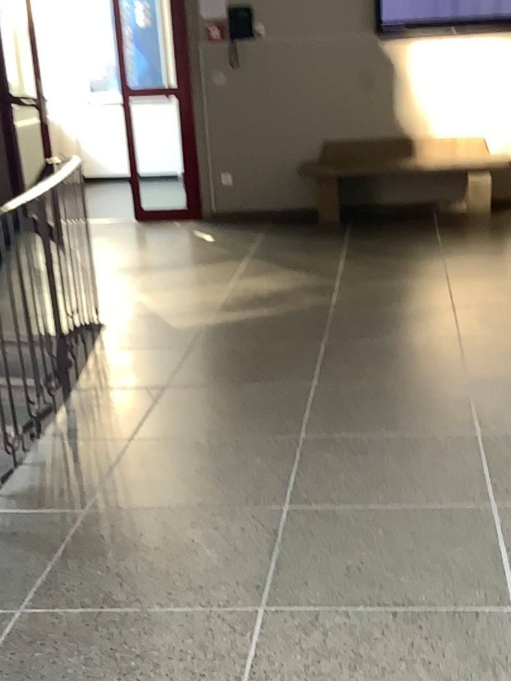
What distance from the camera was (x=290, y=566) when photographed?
3.09 m

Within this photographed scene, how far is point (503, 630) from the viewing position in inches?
105

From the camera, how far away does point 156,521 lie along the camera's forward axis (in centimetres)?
346

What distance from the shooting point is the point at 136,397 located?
184 inches

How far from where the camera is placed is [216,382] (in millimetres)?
4828

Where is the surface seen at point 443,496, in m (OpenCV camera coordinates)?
(0.63, 0.52, 3.49)

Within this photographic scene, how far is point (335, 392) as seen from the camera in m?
4.61

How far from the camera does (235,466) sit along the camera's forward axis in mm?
3863

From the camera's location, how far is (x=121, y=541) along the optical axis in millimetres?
3335

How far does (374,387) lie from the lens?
463 cm
